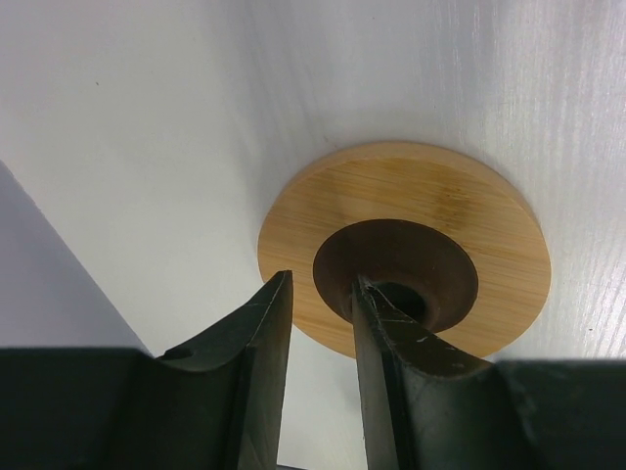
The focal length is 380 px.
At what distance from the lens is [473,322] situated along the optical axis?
0.540 ft

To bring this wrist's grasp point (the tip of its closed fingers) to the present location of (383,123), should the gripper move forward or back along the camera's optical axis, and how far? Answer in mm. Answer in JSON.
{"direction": "back", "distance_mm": 18}

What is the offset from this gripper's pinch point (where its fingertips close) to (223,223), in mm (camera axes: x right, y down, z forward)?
(-45, -25, 30)

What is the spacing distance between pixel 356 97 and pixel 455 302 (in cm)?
8.7

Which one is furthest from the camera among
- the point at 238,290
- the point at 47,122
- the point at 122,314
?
the point at 122,314

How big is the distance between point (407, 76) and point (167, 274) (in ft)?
0.539

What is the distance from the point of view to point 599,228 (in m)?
0.135

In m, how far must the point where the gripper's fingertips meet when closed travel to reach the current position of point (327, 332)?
0.052

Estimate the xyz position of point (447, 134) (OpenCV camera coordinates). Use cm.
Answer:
(4.4, -3.4, 12.8)

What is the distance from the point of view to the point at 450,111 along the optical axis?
0.123 metres

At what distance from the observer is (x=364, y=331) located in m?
0.099

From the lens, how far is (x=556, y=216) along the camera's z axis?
0.449 feet

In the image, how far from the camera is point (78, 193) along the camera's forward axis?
0.626ft

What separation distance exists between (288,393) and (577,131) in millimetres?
230

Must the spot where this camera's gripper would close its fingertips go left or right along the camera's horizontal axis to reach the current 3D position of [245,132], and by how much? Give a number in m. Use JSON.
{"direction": "left", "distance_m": 0.029}

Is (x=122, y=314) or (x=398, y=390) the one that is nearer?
(x=398, y=390)

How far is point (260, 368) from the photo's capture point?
7.5cm

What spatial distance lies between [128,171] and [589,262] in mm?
197

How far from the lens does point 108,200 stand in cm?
18.9

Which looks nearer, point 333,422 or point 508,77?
point 508,77

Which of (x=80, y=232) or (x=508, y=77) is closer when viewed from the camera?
(x=508, y=77)

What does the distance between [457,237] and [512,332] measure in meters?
0.057

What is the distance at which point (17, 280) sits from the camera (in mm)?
261

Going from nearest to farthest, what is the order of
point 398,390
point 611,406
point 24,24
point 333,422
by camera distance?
point 611,406 < point 398,390 < point 24,24 < point 333,422

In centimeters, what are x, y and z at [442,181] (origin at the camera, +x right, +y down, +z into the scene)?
(4.2, -1.8, 12.8)

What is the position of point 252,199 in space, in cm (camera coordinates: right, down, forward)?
(-2.8, -1.6, 16.6)
